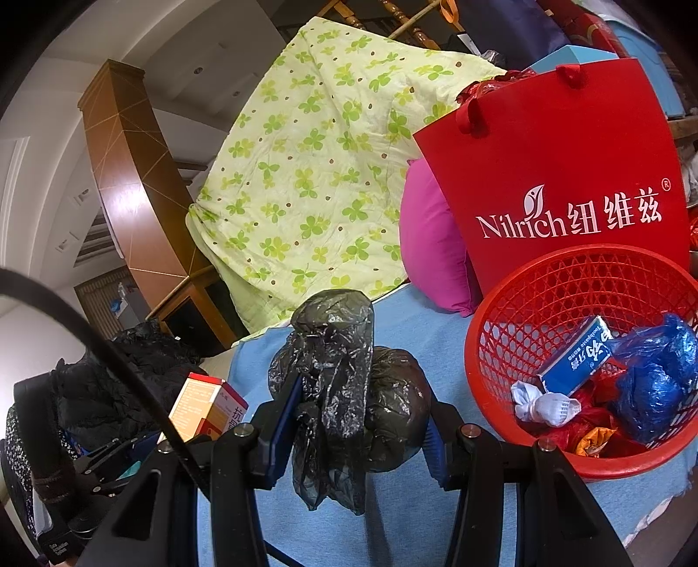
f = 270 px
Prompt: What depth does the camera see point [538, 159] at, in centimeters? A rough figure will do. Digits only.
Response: 19

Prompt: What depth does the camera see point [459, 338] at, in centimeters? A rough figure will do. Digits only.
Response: 44

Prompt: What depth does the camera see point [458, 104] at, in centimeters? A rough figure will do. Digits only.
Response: 42

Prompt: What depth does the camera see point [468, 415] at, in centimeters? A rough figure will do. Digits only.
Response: 29

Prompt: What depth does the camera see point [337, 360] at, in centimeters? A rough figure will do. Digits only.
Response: 10

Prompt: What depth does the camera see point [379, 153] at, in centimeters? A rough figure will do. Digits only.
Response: 77

